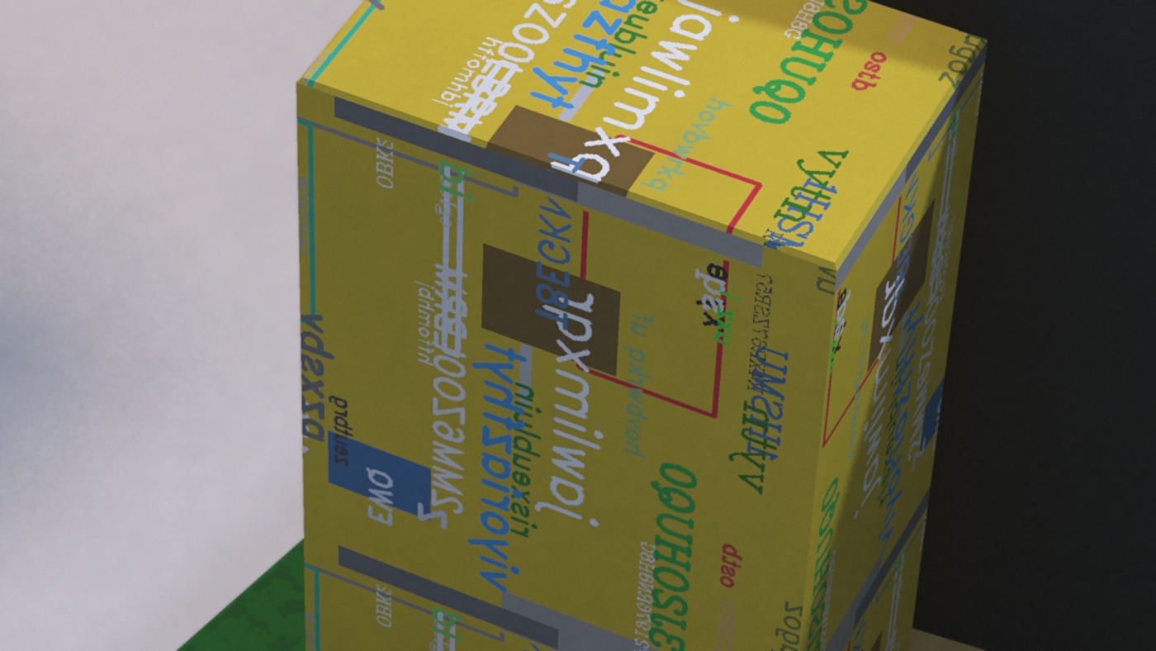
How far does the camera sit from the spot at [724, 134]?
Roughly 67.5 cm from the viewpoint.
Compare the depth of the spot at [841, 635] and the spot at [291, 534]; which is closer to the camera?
That would be the spot at [841, 635].
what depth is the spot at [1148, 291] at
It's roughly 74.4 cm from the lens.
